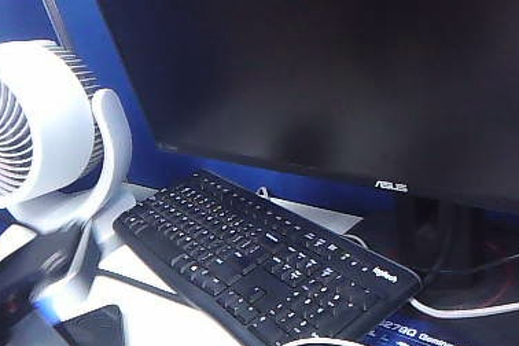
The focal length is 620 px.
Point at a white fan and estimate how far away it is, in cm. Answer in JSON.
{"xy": [19, 107], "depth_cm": 75.7}
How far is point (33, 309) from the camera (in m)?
0.389
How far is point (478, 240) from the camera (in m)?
0.551
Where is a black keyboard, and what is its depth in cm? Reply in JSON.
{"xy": [279, 279], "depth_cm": 60.1}
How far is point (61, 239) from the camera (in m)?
0.386
